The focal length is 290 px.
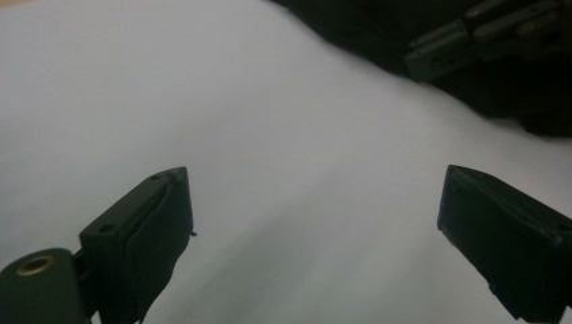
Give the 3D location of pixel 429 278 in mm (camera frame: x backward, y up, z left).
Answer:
(-135, -55, -67)

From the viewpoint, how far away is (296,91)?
198 mm

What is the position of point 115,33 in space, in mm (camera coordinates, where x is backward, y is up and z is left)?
(-219, 97, 128)

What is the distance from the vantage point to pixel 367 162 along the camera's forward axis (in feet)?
0.554

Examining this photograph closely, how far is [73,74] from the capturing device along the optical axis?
19.1 cm

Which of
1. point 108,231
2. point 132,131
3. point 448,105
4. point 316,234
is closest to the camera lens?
point 108,231

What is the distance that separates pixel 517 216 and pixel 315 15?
229 mm

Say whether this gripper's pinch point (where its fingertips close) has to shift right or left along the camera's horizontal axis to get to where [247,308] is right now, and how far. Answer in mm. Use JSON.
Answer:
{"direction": "left", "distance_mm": 26}

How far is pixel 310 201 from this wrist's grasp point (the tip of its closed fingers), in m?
0.042

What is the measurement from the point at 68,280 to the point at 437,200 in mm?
162

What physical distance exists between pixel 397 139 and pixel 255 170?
0.295 ft

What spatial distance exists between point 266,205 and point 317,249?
1.30 inches

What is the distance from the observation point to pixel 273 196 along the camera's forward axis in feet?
0.501

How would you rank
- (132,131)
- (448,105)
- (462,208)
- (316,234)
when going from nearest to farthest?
(462,208)
(316,234)
(132,131)
(448,105)

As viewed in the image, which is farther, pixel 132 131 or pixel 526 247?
pixel 132 131

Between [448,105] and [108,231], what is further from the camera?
[448,105]

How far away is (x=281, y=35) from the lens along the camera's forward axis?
232 millimetres

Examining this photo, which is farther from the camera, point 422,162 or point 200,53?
point 200,53

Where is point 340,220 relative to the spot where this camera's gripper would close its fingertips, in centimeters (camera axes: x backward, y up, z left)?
(-3.5, -2.3, -1.8)

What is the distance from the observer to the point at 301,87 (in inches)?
7.90

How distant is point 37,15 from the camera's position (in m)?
0.223

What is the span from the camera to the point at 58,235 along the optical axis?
0.133 metres

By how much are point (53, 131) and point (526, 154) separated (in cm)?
28.5

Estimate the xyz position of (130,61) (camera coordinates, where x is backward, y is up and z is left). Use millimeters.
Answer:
(-202, 70, 108)

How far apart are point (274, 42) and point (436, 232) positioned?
17.3 cm

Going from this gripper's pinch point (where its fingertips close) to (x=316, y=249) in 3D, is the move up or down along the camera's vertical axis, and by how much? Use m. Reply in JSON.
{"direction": "down", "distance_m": 0.035}

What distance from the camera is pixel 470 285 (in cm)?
13.4
